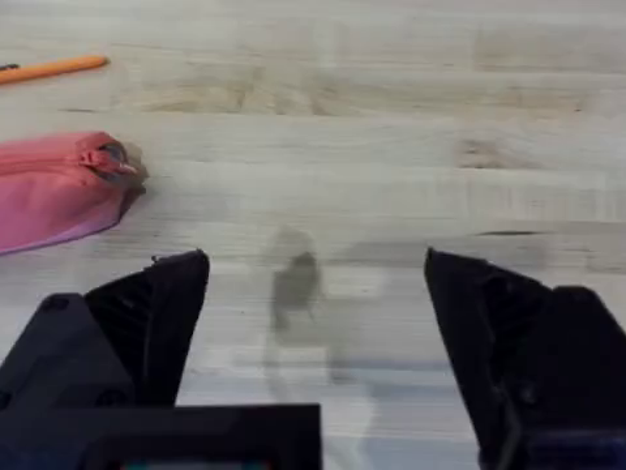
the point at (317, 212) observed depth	430 mm.
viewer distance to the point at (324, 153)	434 mm.
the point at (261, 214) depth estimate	430 mm.
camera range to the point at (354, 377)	416 mm.
